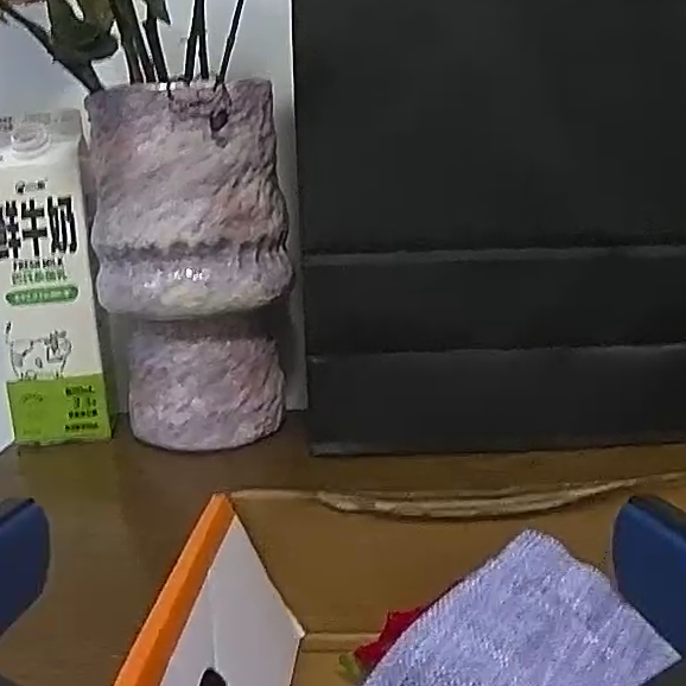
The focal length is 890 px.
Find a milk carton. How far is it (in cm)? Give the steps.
Position in the image: (32, 204)
Opposite edges: (27, 117), (58, 440)
Apparent span = sqrt((58 - 27)**2 + (440 - 117)**2) = 324 px
True span ~ 23.4 cm
Depth = focal length * true span / apparent span = 890 * 23.4 / 324 = 64.3 cm
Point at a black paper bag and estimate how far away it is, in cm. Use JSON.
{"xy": [494, 91], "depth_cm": 52.8}
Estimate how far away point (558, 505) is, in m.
0.326
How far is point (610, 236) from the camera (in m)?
0.528
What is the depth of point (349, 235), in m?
0.552
